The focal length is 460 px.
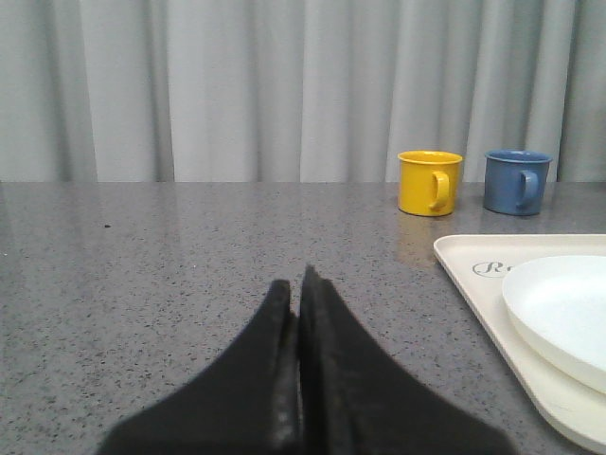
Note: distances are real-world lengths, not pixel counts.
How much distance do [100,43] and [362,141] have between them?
0.408 metres

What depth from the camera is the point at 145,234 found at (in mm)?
504

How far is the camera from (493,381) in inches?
10.51

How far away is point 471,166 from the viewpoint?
0.718 metres

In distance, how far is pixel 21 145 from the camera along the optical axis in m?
0.715

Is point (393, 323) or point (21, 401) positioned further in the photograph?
point (393, 323)

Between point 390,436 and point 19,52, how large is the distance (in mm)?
784

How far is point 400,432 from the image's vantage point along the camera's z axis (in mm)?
58

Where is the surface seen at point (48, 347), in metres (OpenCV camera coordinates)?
(-0.165, 0.091, 0.303)

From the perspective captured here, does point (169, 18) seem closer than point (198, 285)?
No

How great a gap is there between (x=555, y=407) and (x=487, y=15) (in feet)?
1.873

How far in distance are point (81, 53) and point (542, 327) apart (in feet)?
2.252

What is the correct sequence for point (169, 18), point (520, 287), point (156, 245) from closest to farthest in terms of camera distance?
point (520, 287) < point (156, 245) < point (169, 18)

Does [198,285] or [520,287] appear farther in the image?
[198,285]

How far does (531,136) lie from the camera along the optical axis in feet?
2.275

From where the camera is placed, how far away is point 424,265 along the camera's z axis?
421 millimetres

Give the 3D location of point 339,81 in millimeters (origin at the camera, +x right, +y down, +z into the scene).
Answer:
(53, -186, 689)

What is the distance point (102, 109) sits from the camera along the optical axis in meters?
0.697

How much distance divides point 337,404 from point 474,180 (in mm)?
709

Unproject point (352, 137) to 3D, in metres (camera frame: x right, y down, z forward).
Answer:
(0.076, -0.107, 0.723)

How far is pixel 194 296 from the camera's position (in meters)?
0.367

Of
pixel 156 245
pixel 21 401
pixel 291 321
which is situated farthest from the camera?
pixel 156 245

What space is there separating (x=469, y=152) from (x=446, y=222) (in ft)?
0.719
